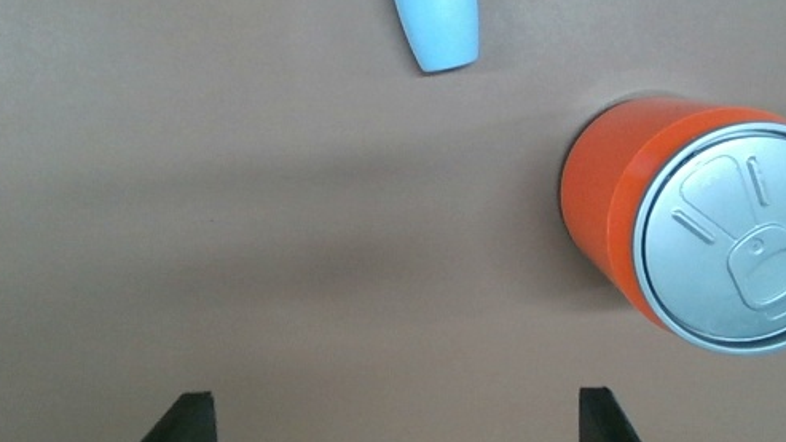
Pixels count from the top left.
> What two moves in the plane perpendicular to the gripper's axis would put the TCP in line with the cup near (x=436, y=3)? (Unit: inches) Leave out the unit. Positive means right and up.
0.5, 6.3
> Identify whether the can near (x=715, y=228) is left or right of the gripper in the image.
right
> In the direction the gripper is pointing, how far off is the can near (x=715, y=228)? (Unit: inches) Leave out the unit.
10.0
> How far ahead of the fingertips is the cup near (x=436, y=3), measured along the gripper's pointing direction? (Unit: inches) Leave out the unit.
14.9
